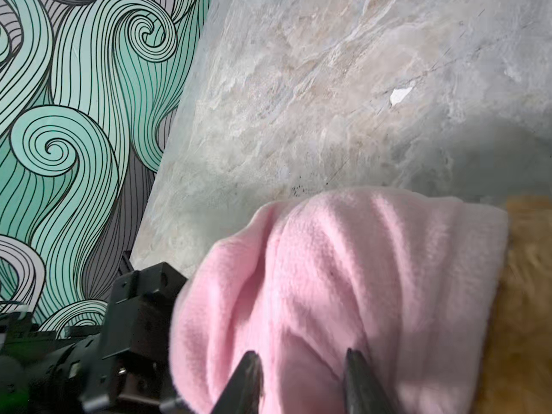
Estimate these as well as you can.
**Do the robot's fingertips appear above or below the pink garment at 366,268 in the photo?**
below

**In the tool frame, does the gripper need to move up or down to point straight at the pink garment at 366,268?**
up

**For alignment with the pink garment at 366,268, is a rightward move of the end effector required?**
yes

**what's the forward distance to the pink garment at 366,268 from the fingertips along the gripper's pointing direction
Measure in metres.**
approximately 0.015 metres

